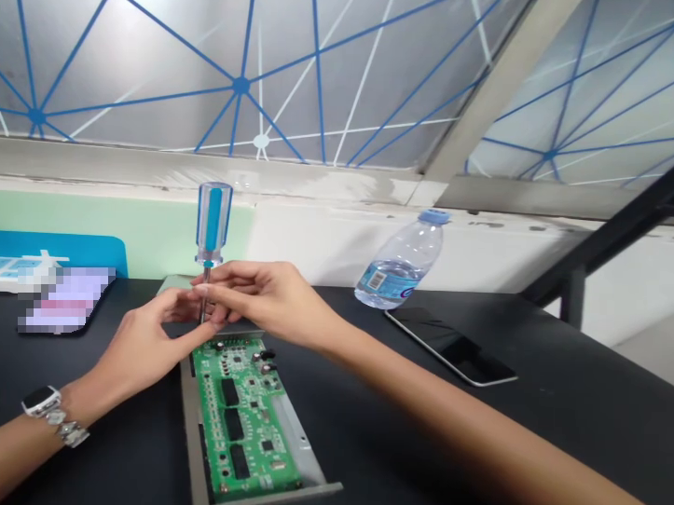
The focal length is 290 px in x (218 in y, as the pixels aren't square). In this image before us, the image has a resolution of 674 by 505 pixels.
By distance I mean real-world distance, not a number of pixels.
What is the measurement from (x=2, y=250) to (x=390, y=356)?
0.514m

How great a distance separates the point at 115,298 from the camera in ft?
1.123

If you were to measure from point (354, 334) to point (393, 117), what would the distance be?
417 mm

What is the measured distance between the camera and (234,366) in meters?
0.291

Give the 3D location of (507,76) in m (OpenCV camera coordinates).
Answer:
(0.196, -0.296, 0.497)

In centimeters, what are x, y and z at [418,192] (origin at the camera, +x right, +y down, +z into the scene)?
(12.2, -13.2, 58.3)

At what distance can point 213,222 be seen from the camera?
19.4 cm

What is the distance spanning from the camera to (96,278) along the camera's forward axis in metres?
0.336

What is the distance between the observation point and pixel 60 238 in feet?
1.011

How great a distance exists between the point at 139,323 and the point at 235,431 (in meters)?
0.143

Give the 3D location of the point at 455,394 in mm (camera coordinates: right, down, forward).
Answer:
(74, 129, 243)

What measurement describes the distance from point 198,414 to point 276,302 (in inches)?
5.54

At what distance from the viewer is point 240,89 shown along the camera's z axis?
14.58 inches

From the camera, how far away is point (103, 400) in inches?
6.59

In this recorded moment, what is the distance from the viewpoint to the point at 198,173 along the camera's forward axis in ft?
1.323

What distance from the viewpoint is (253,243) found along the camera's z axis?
1.455 ft

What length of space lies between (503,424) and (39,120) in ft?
1.980

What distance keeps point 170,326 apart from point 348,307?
0.989 ft
